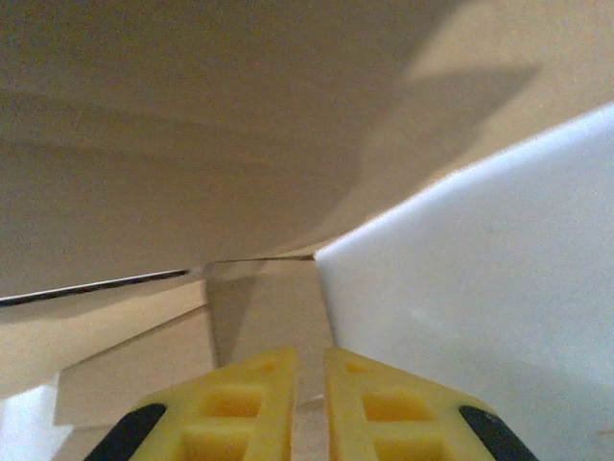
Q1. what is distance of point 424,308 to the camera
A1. 0.115 meters.

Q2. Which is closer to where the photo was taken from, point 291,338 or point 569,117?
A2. Point 569,117.

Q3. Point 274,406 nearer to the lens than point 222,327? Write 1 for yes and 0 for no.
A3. 1

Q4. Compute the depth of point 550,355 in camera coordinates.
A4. 0.090 meters.

